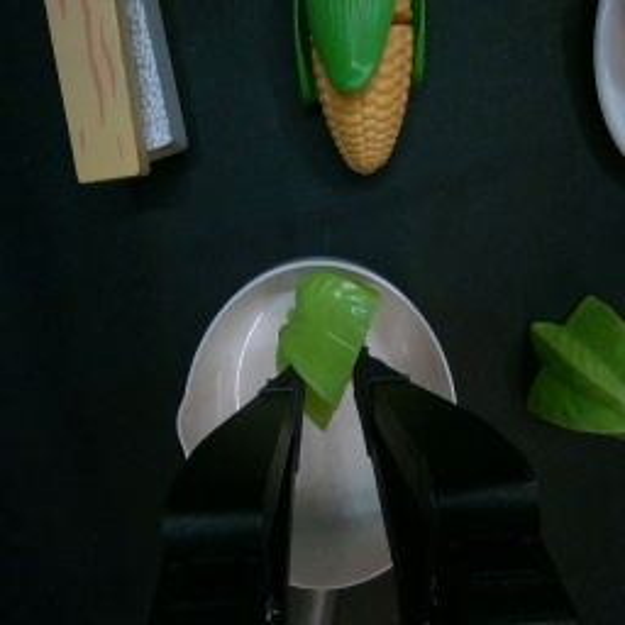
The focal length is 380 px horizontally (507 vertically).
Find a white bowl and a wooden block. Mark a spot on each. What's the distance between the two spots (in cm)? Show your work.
White bowl: pixel (340, 538), depth ≈ 19.3 cm
Wooden block: pixel (91, 47), depth ≈ 13.7 cm
Offset across the image ≈ 18.3 cm
Depth offset = 19.3 − 13.7 = 5.6 cm
Distance = √(offset across the image² + depth offset²) = √(18.3² + 5.6²) = 19.1 cm
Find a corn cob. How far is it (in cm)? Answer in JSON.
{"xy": [364, 125], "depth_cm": 14.1}
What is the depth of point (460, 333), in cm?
18.4
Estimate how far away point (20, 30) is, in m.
0.173
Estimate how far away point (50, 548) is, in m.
0.218
